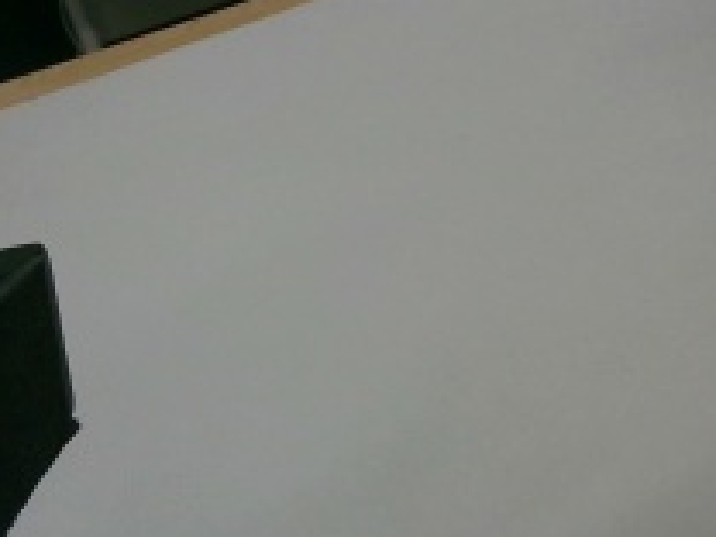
[INFO] camera range to the point at (280, 301): 10.5 in
[INFO] the point at (104, 311) depth: 10.9 in
[INFO] distance the point at (624, 104) to the point at (108, 32): 65.2 in
[INFO] farther from camera (the point at (308, 297) vs the point at (669, 1)): the point at (669, 1)
[INFO] depth of the point at (545, 531): 7.1 in
[INFO] 3D distance between the point at (545, 531) and the point at (104, 311): 6.9 in
